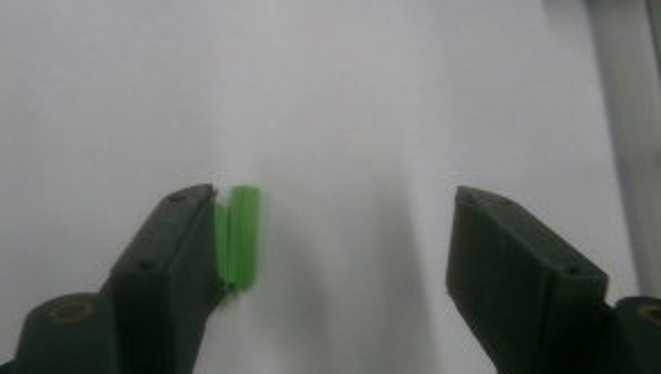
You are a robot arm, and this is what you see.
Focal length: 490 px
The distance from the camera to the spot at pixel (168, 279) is 2.6 inches.
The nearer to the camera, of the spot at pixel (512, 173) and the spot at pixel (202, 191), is the spot at pixel (202, 191).
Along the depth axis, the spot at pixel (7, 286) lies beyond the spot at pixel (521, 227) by 1.3 inches.
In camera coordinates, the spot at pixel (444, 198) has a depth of 5.0 inches.
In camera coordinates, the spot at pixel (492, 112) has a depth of 5.2 inches.
